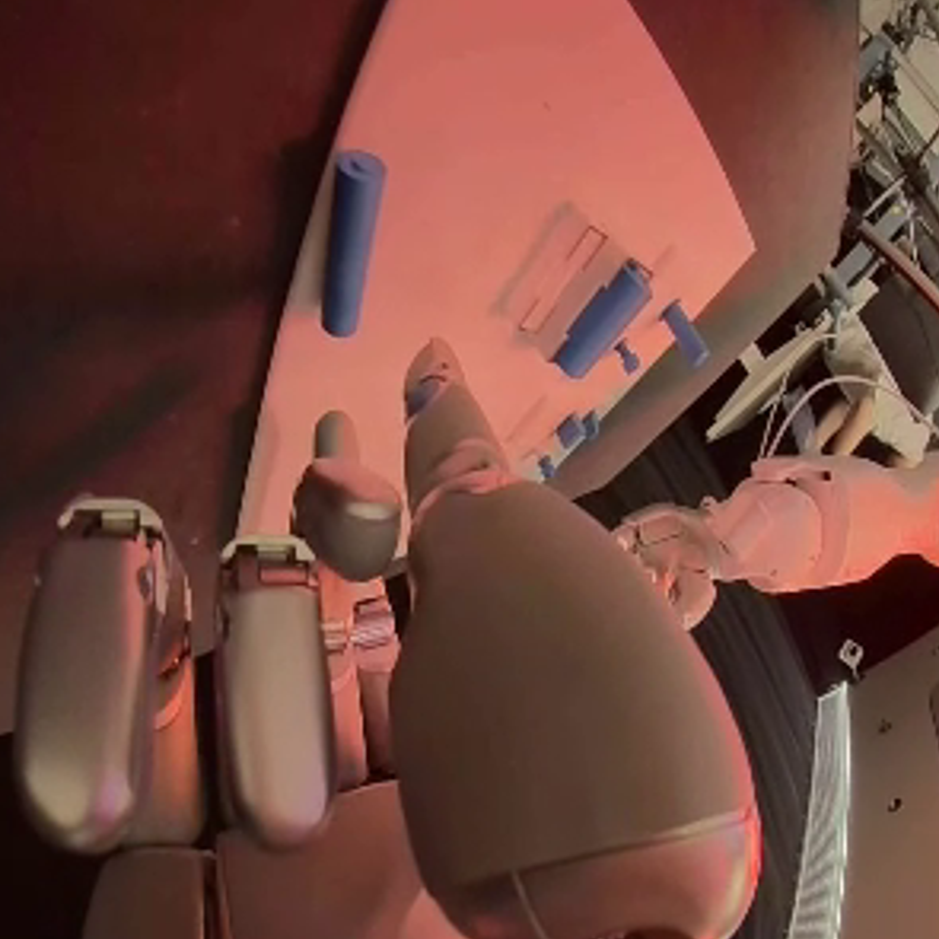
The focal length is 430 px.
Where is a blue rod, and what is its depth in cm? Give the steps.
Pixel: (354, 243)
Edge pixels: (341, 336), (362, 150)
Size in the image = √((362 − 341)² + (336 − 150)²) = 187 px
True size ≈ 4.9 cm
Distance = focal length × true size / size in the image = 430 × 4.9 / 187 = 11.3 cm
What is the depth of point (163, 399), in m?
0.14
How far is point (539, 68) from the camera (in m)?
0.10
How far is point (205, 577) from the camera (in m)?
0.24
